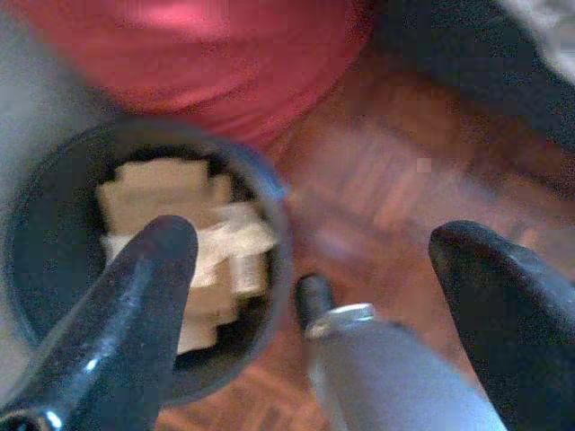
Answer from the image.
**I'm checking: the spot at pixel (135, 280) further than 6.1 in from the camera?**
No

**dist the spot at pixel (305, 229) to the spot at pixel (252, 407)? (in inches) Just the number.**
12.9

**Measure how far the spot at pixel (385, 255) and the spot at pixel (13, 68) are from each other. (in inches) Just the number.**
22.3

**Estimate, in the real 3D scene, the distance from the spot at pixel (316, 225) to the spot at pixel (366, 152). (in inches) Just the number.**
6.2

